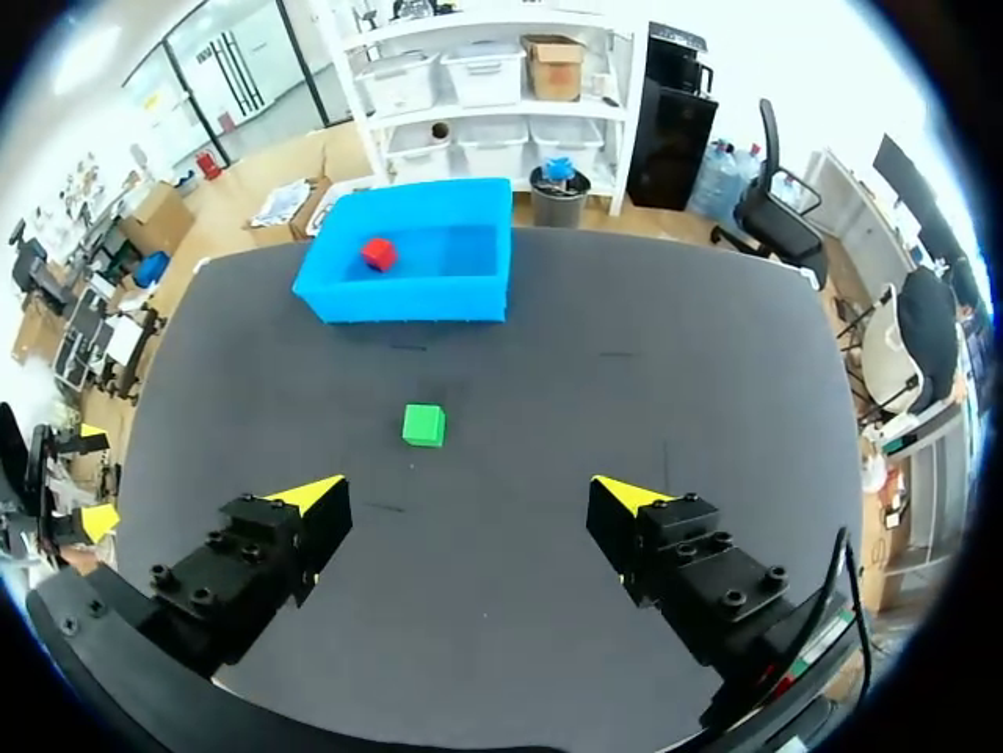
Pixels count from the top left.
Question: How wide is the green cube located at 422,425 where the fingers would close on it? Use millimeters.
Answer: 37mm

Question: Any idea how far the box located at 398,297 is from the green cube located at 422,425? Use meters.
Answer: 0.126m

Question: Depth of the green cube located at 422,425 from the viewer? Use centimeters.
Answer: 26.9cm

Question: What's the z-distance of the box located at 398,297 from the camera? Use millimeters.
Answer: 309mm

